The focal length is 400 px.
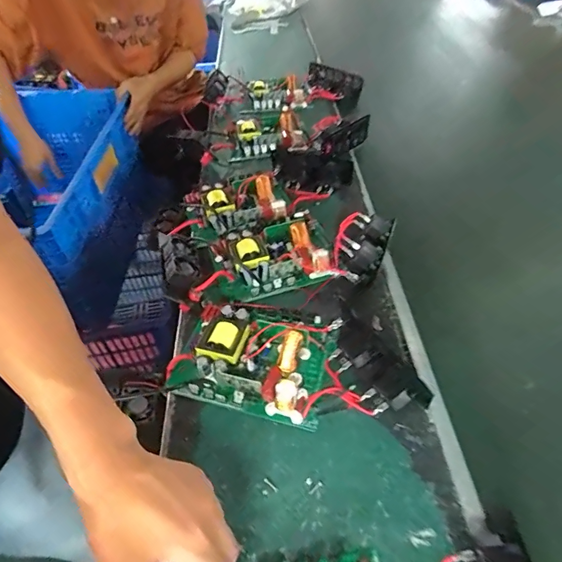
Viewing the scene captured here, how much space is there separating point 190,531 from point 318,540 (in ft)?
0.402

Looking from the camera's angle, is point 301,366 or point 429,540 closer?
point 429,540

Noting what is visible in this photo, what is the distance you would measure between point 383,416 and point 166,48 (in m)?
1.153

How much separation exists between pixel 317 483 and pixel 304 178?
1.665 ft

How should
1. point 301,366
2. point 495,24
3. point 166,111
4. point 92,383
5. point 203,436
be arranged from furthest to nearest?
point 495,24 → point 166,111 → point 301,366 → point 203,436 → point 92,383

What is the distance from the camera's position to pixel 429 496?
1.149 feet

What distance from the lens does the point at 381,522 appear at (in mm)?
341

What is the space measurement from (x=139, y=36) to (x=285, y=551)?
1.164 metres

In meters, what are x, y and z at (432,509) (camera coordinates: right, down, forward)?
(0.131, 0.198, 0.345)

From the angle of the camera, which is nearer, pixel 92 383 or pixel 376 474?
pixel 92 383

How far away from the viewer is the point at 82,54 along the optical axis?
1032 mm

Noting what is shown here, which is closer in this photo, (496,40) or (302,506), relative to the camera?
(302,506)

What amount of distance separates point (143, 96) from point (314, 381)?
3.144 feet

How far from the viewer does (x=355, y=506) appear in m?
0.351

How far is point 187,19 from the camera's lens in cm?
112.0

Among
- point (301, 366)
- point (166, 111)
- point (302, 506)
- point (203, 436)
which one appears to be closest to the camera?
point (302, 506)

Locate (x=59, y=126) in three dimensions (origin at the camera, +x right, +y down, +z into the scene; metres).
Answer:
(-0.592, -0.414, 1.063)

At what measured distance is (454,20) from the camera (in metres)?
2.355

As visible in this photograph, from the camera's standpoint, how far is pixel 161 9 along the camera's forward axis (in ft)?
3.544

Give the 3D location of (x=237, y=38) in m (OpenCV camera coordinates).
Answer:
(-0.154, -0.863, 1.417)

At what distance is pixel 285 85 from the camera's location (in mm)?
937

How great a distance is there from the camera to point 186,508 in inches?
10.99

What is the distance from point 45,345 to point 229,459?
0.200m
